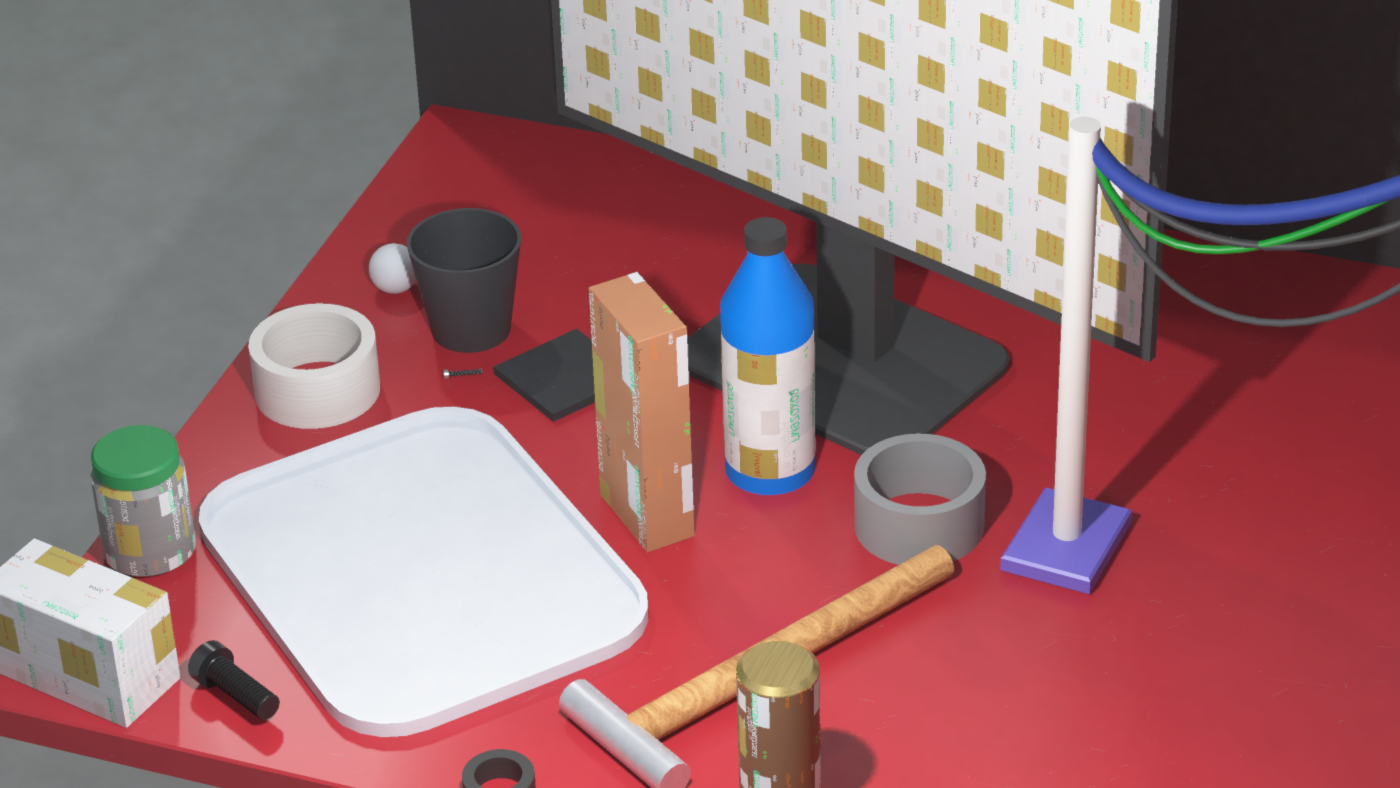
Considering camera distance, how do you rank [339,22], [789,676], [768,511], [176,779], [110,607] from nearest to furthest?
[789,676] < [110,607] < [768,511] < [176,779] < [339,22]

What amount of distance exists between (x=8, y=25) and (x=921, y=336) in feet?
7.226

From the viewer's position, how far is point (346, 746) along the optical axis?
237.0 cm

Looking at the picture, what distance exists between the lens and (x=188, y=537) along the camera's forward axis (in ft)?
8.264

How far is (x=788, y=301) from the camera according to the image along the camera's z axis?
248.7cm

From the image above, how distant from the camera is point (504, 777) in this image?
233.9 centimetres

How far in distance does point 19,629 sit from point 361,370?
1.227 feet

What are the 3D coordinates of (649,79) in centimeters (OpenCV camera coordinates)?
(-3.9, -24.0, 267.8)

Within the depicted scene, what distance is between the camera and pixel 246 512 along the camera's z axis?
8.437 feet

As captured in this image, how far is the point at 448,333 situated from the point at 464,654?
0.363 meters

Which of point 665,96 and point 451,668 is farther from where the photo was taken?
point 665,96

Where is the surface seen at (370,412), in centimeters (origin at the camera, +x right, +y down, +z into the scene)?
(-25.1, 1.4, 267.0)

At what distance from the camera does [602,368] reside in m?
2.493

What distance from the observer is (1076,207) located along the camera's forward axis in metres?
2.330

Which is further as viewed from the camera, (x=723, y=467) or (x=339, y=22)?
(x=339, y=22)

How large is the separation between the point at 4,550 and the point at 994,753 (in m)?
1.654

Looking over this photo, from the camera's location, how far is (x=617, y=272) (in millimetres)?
2811
